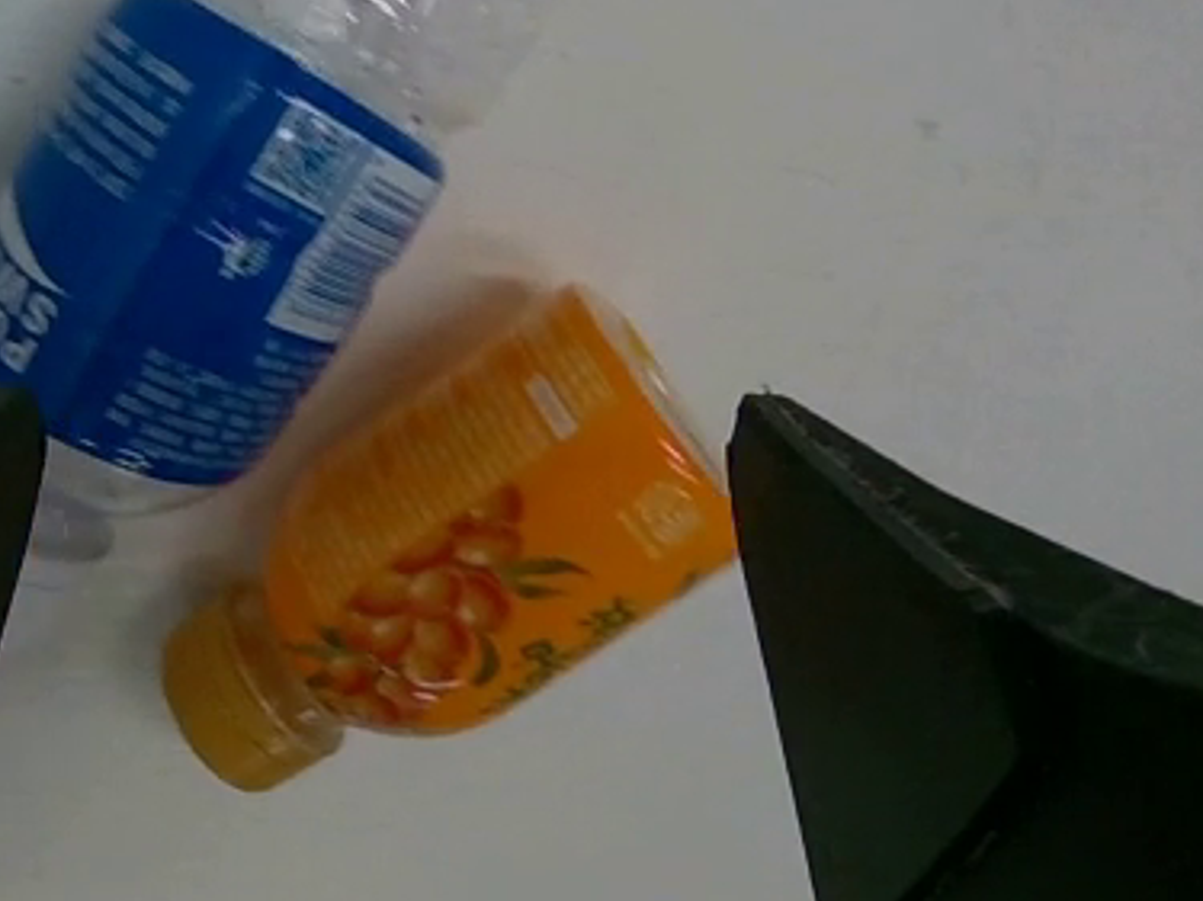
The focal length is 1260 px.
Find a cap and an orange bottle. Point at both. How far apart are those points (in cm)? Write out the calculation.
Cap: at (245, 713), depth ≈ 24.4 cm
Orange bottle: at (537, 498), depth ≈ 22.2 cm
Offset in the image plane ≈ 7.1 cm
Depth offset = 24.4 - 22.2 = 2.2 cm
Distance = √(offset in the image plane² + depth offset²) = √(7.1² + 2.2²) = 7.4 cm
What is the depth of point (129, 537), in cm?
26.6
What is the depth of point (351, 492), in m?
0.237
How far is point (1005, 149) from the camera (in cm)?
31.8
